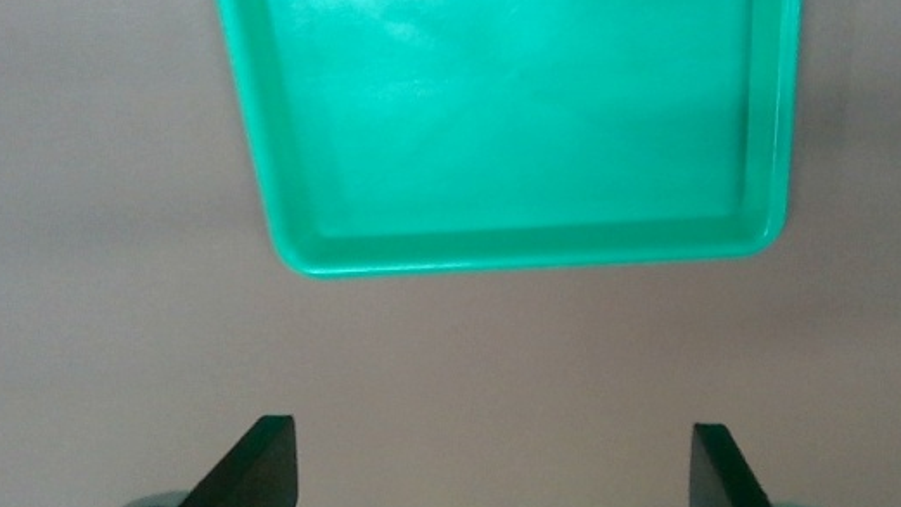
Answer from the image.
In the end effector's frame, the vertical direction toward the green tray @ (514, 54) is up.
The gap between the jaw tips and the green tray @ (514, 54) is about 11.7 inches.
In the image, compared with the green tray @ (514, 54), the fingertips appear lower.
